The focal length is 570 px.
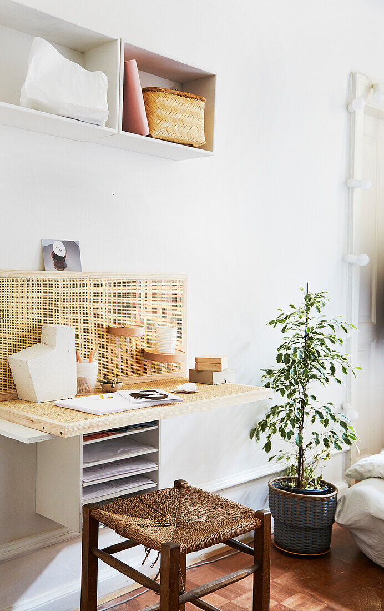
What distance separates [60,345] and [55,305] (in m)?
0.20

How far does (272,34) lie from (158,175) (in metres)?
1.05

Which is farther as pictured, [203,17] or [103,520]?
[203,17]

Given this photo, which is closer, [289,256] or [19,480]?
[19,480]

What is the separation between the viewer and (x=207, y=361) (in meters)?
2.14

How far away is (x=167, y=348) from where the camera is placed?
7.05 ft

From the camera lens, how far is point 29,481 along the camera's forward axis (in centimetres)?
191

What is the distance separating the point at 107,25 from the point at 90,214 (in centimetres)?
70

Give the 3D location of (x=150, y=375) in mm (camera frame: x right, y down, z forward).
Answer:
(-160, 272, 2205)

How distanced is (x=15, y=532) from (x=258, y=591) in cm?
81

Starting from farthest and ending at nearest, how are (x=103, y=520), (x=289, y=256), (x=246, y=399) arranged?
(x=289, y=256), (x=246, y=399), (x=103, y=520)

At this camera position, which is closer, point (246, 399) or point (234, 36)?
point (246, 399)

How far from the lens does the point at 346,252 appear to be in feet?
10.8

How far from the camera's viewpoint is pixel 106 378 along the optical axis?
6.82 ft

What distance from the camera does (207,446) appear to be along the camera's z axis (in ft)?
8.35

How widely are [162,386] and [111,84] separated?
1.05 metres

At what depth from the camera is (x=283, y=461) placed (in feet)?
9.57

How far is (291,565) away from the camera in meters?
2.48

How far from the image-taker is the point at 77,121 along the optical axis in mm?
1775

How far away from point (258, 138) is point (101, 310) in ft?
4.06

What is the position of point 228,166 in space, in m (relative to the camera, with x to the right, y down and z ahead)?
(0.17, -0.63, 2.59)

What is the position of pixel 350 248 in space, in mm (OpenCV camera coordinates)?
(914, -328, 3287)

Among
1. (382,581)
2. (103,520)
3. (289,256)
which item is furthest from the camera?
(289,256)
